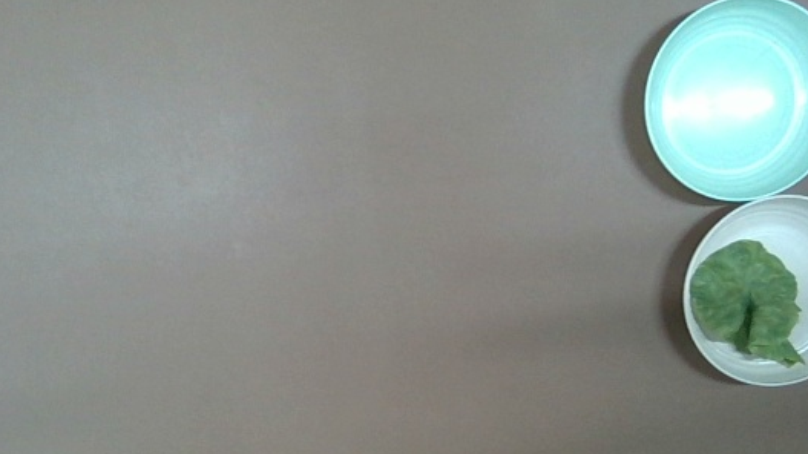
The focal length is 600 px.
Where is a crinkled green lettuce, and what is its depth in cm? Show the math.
Position in the image: (742, 289)
Endpoints: (741, 241), (748, 353)
Size in pixels = sqrt((748 - 741)^2 + (353 - 241)^2) = 112 px
Actual size ≈ 11.6 cm
Depth = focal length * actual size / size in pixels = 600 * 11.6 / 112 = 62.1 cm
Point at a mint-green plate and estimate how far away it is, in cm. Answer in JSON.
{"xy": [747, 83], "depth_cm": 59.6}
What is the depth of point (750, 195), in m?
0.594
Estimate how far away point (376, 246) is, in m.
0.619
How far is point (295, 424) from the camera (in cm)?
64.3
